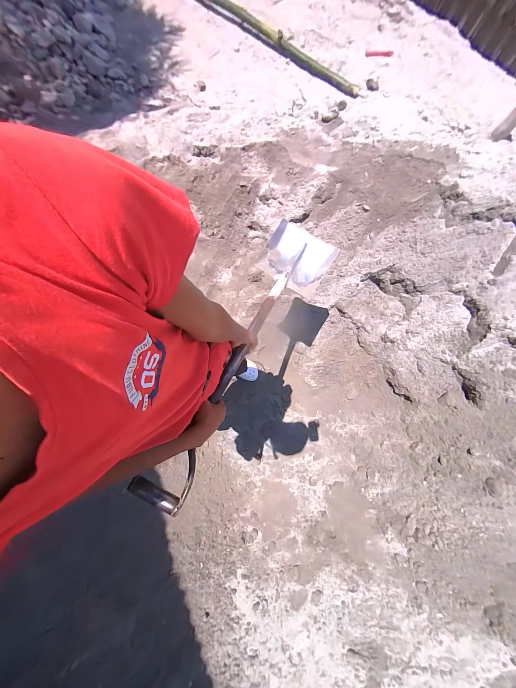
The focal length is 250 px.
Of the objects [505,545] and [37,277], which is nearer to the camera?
[37,277]

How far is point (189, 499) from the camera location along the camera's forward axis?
3.972ft

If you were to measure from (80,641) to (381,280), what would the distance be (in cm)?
189.3

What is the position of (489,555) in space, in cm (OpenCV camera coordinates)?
(103.8, 94.6, 113.1)

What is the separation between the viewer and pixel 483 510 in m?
1.144

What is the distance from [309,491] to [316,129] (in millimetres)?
2177

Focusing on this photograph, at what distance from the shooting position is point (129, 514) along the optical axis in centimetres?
107.8

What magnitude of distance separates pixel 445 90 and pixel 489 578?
119.69 inches

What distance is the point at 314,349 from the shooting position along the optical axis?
4.620ft

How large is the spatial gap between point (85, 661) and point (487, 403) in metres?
1.831

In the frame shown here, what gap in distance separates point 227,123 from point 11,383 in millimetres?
2062

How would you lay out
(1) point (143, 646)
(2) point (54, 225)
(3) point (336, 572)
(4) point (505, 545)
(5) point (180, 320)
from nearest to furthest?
(2) point (54, 225) → (5) point (180, 320) → (1) point (143, 646) → (4) point (505, 545) → (3) point (336, 572)

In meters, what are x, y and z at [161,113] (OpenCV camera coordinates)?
(-0.668, -1.589, 1.744)

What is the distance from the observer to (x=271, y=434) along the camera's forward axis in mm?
1359

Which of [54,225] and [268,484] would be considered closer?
[54,225]

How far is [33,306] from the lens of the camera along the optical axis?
139 mm

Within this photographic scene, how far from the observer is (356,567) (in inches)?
50.49

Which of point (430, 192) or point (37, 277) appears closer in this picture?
point (37, 277)

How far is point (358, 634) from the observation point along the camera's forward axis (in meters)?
1.210

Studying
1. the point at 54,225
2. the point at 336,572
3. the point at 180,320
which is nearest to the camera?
the point at 54,225

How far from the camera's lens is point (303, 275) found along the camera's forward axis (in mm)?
919

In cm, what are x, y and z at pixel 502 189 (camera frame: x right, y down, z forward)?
(101.5, -64.1, 104.8)

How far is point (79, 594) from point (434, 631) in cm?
154.0
